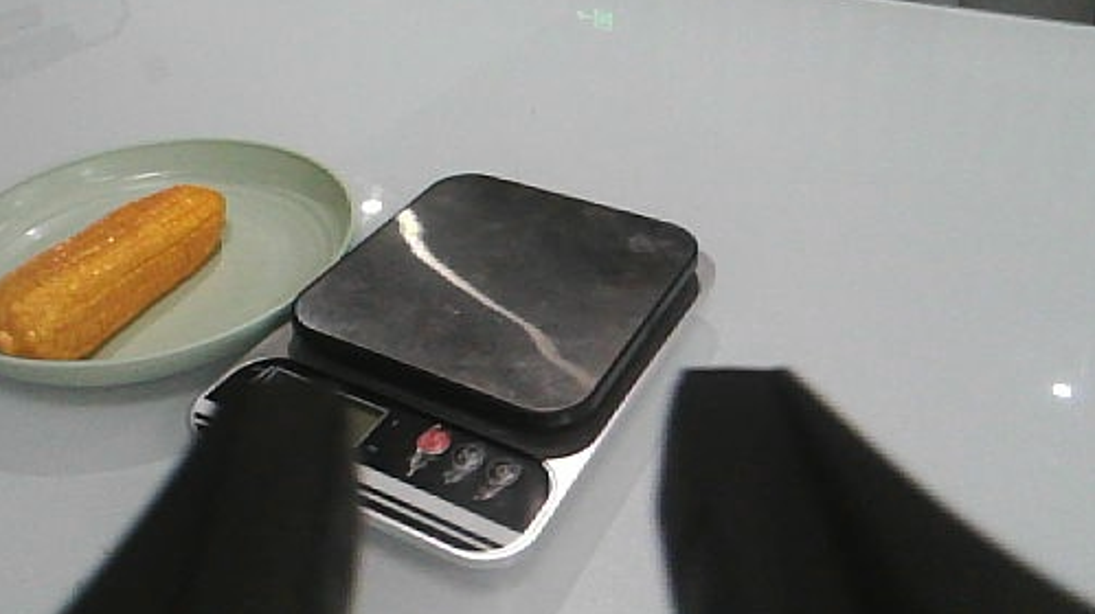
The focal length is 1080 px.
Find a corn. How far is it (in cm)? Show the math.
Pixel: (62, 303)
Edge pixels: (79, 233), (130, 320)
Span in pixels = √((130 - 79)² + (320 - 233)²) = 101 px
Actual span ≈ 4.5 cm
Depth = focal length × actual span / span in pixels = 1080 × 4.5 / 101 = 48.1 cm
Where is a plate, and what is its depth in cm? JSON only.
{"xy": [286, 207], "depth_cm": 57.2}
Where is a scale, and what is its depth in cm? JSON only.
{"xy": [486, 332], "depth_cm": 42.4}
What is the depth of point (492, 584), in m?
0.364
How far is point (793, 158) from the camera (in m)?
0.631
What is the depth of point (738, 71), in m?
0.747
